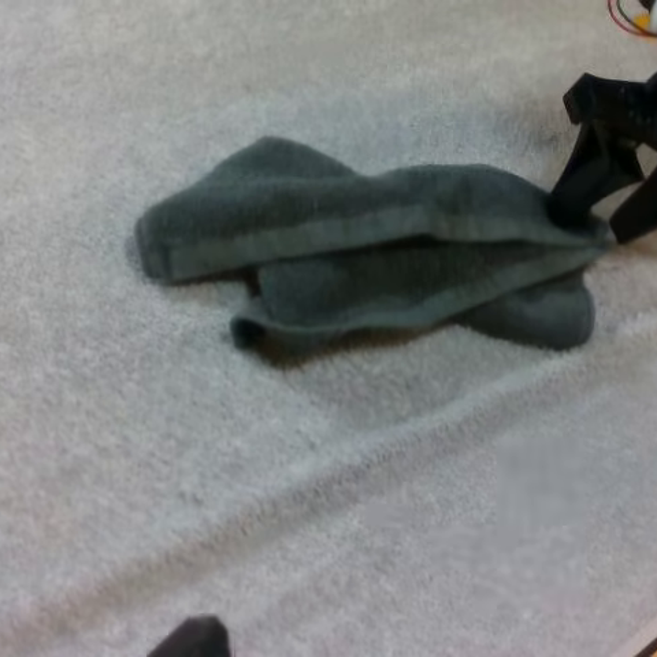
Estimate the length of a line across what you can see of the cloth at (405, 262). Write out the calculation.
Real size ≈ 27.3 cm
Endpoints: (137, 226), (584, 286)
Size in the image = √((584 - 137)² + (286 - 226)²) = 451 px
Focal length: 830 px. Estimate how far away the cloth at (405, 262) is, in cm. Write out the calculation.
Depth = focal length × real size / size in the image = 830 × 27.3 / 451 = 50.2 cm
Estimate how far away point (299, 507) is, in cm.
40.5
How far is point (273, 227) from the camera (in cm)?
45.9
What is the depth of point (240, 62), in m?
0.556
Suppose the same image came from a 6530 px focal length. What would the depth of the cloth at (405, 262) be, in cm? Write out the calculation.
Depth = focal length × real size / size in the image = 6530 × 27.3 / 451 = 395.3 cm
